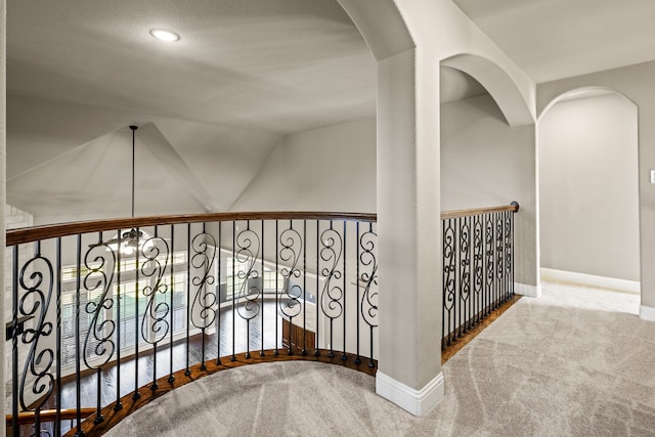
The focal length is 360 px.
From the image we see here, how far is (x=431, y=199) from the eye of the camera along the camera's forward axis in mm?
1931

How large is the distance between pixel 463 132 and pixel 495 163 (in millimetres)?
579

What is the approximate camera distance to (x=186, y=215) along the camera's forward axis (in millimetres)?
2080

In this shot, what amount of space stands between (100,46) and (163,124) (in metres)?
2.24

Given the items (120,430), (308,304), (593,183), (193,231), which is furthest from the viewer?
(193,231)

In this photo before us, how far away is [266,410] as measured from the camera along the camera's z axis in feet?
6.11

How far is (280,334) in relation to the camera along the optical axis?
7961 mm

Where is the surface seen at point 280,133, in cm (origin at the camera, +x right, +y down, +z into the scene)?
(-82, -150, 627)

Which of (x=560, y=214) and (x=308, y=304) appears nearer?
(x=560, y=214)

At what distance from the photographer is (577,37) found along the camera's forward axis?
266cm

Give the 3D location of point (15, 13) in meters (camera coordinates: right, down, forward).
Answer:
(-1.96, -1.28, 2.23)

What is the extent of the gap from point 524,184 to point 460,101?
1.32 meters

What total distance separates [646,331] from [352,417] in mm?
2611

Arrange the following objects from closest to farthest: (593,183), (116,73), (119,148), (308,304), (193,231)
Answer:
(116,73) < (593,183) < (119,148) < (308,304) < (193,231)

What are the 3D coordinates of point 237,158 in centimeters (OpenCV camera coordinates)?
(-159, -107, 629)

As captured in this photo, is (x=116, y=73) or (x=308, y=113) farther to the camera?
(x=308, y=113)

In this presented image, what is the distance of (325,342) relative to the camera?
6230 mm

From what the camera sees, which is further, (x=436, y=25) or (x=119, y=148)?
(x=119, y=148)

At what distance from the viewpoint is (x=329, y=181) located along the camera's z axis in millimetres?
5875

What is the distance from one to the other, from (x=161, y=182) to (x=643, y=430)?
700 centimetres

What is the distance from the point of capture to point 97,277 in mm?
6754

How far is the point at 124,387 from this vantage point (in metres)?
5.97

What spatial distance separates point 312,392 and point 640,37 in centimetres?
342
